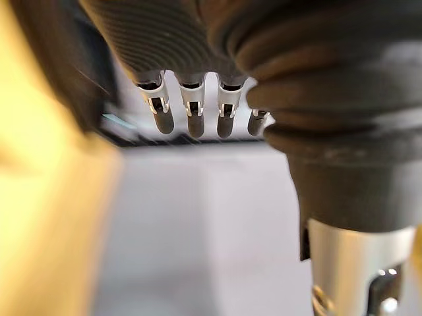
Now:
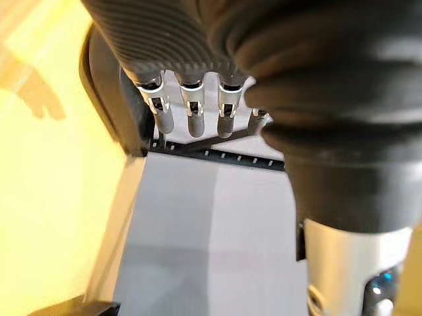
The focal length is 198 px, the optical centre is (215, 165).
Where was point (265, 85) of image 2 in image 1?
on the gripper
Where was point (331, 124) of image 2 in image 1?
on the gripper
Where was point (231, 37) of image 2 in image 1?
on the gripper
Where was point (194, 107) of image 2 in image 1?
on the gripper
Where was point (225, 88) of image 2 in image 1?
on the gripper
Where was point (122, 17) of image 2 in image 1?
on the gripper
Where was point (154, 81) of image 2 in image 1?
on the gripper
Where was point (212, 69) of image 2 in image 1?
on the gripper
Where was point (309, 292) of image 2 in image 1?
on the gripper
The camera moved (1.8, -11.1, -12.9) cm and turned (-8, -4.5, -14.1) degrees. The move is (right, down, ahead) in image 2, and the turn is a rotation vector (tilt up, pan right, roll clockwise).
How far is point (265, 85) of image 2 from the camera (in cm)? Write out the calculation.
Match in image 1: it moves with the camera, so can't triangulate
Depth: about 6.1 cm
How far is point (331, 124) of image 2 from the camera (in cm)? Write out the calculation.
Match in image 1: it moves with the camera, so can't triangulate
Depth: about 5.0 cm
